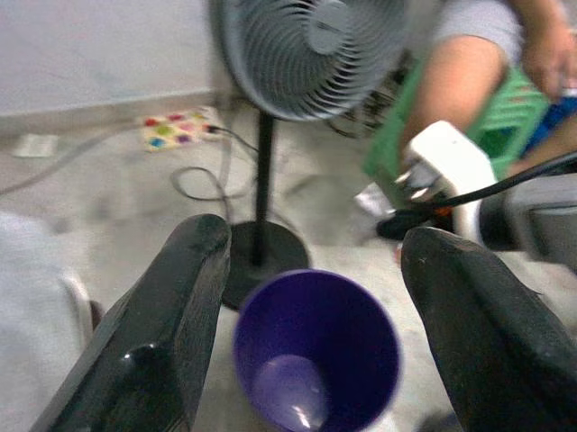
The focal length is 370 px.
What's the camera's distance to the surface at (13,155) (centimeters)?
roughly 109.3 centimeters
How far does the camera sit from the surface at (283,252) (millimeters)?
roughly 992 millimeters
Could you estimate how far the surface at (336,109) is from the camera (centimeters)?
roughly 53.0 centimeters
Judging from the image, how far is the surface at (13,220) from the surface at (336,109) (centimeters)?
roughly 42.1 centimeters
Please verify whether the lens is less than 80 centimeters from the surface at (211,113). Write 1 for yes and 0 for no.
0
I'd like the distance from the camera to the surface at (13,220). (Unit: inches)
roughly 8.2 inches
